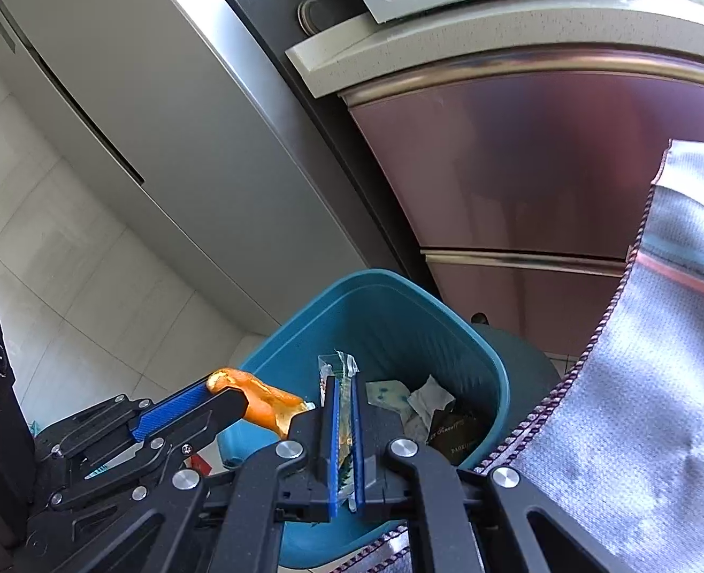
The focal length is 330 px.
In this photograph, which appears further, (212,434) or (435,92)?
(435,92)

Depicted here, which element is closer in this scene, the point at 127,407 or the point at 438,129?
the point at 127,407

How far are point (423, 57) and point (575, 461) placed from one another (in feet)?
1.31

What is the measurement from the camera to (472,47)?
0.27 metres

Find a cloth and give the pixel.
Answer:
[660, 416]

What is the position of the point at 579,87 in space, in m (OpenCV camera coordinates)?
(0.246, -0.219, 0.242)

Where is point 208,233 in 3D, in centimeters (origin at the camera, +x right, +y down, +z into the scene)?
(-34.7, -13.1, 73.8)

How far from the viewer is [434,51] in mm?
296

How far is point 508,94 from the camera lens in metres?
0.30

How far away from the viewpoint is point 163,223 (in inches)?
32.29

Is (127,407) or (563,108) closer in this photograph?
(127,407)

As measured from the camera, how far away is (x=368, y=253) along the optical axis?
0.57 m

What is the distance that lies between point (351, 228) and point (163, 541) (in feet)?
1.67

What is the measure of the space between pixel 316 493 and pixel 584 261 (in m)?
0.53

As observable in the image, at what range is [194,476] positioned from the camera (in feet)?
0.20

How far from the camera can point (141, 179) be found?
25.71 inches

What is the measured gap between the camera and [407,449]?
0.08 meters

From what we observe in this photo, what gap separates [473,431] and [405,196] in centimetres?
39.3
